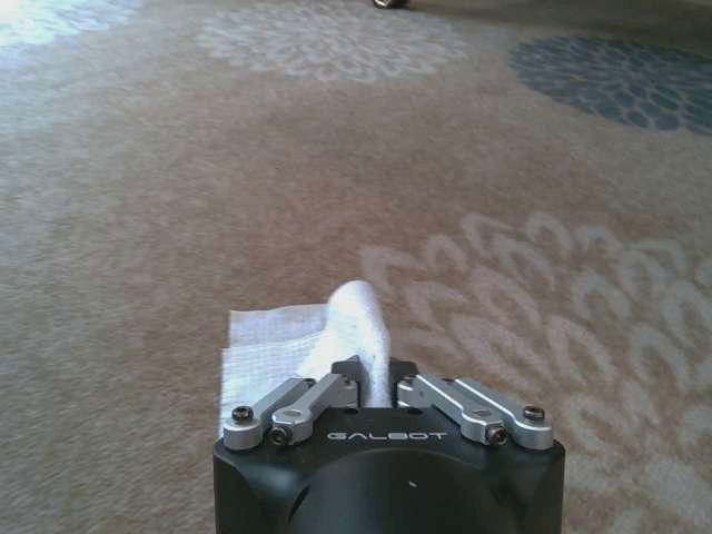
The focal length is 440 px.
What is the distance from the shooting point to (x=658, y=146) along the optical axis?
1.568 feet

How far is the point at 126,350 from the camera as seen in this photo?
26.3 centimetres

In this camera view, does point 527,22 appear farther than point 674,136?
Yes

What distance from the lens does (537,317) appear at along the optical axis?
0.294 metres

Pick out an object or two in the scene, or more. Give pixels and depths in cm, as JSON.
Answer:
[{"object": "carpet", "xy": [501, 167], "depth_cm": 43.4}, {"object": "paper", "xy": [300, 339], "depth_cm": 26.8}]

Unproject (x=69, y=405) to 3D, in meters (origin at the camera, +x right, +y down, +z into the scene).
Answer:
(-0.154, 0.074, 0.237)

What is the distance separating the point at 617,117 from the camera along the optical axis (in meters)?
0.530

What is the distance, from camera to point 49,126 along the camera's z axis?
1.523 ft

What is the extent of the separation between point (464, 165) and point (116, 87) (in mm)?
441

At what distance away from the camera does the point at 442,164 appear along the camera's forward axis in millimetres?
434

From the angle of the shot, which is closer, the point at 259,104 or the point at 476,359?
the point at 476,359

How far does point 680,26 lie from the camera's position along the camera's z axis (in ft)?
2.726

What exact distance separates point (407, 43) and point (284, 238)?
51.8cm

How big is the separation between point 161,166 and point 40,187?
103mm

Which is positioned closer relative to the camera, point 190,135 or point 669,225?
point 669,225

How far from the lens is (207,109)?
0.505m

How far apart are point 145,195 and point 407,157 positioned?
0.251 metres

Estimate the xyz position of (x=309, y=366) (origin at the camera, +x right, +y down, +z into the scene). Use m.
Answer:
(-0.022, 0.054, 0.244)
